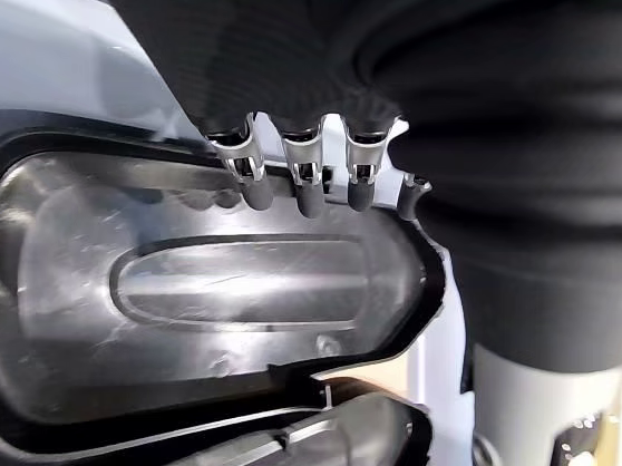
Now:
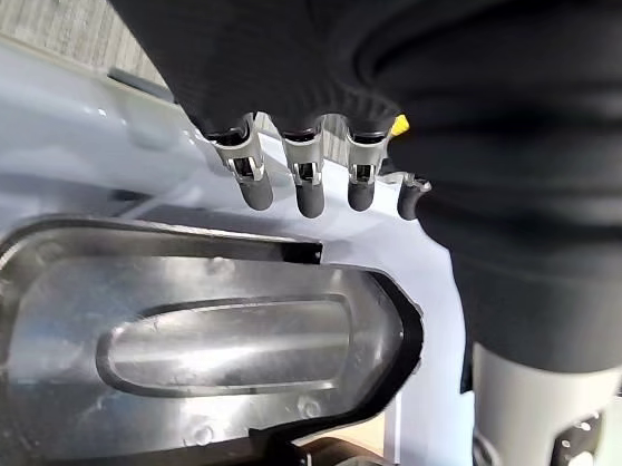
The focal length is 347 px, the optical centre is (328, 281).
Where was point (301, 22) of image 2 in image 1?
on the gripper
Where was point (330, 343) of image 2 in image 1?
[348, 285]
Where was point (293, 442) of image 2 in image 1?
[312, 375]
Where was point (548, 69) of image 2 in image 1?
on the gripper
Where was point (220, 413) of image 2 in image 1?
[238, 348]
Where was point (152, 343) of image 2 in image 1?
[164, 277]
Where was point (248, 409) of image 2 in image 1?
[266, 346]
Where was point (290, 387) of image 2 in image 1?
[308, 326]
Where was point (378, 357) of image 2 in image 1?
[398, 301]
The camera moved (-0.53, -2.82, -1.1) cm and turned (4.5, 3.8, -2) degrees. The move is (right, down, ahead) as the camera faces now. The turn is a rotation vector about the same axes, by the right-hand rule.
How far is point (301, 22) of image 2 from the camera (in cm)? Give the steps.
In image 1: it moves with the camera, so can't triangulate
Estimated depth ≈ 6.1 cm
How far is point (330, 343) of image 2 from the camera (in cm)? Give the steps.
In image 1: (348, 285)
Lens distortion: small
With the camera's turn undone = (348, 285) rotated by (-4.5, -3.8, 2) degrees = (324, 313)
Disparity in y = 313 - 343 = -30 px
Pixels from centre = 313 - 281 = 32 px
Depth = (focal length × move down - pixels from centre × move ahead) / disparity = (347 × (-2.82) - 32 × (-1.1)) / (-30) = (-978.54 - (-35.2)) / (-30) = -943.34 / (-30) = 31.4 cm
